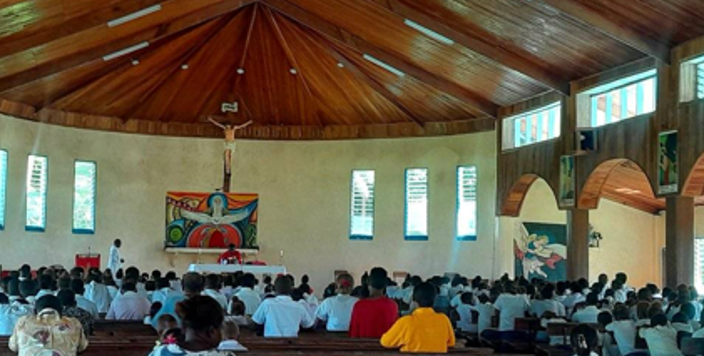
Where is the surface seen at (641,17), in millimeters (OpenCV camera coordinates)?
(4603, -2562, 17346)

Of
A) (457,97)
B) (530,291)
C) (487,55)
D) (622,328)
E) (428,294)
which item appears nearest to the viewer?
(428,294)

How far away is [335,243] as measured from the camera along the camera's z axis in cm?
2673

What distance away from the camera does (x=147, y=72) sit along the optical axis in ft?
80.3

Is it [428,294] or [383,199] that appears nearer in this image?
[428,294]

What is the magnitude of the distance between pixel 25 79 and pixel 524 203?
11.9m

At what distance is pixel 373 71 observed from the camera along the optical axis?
24.7m

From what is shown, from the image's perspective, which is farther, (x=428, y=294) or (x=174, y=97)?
(x=174, y=97)

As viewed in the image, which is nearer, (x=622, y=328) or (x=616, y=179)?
(x=622, y=328)

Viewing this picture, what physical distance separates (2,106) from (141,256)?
5.17 meters

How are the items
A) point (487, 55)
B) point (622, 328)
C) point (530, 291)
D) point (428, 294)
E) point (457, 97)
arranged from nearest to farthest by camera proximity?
point (428, 294) → point (622, 328) → point (530, 291) → point (487, 55) → point (457, 97)

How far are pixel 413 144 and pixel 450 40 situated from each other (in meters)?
5.97

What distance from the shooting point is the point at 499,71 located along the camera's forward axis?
72.5ft

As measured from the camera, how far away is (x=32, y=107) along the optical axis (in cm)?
2377

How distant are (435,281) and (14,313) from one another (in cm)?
933

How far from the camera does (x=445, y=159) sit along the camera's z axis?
85.7 feet

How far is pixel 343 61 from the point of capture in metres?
24.6

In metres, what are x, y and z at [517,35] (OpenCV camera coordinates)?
(3.03, -2.61, 19.81)

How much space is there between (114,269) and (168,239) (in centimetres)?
258

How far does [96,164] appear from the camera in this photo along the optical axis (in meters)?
25.3

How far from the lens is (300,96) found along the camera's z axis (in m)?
26.3

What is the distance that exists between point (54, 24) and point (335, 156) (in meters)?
10.3

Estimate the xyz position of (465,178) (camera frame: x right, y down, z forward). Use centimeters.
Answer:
(273, 0, 2590)
